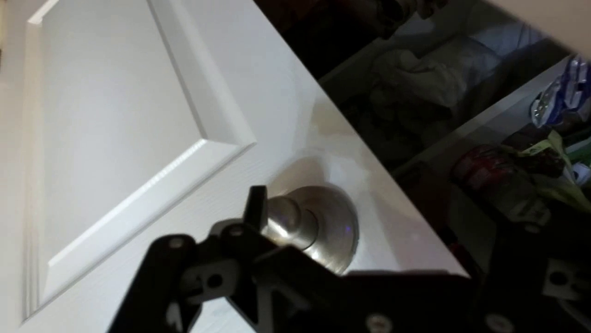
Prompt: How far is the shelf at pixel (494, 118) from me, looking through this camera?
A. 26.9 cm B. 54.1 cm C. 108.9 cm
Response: B

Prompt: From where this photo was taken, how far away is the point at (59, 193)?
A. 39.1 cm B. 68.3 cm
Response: A

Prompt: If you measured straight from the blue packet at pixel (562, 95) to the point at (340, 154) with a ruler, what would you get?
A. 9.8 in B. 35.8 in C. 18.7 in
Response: C

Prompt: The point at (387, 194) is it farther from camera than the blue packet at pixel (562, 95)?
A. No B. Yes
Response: A

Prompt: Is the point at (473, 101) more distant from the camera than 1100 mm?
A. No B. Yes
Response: A

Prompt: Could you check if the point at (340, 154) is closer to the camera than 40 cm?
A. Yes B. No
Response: A

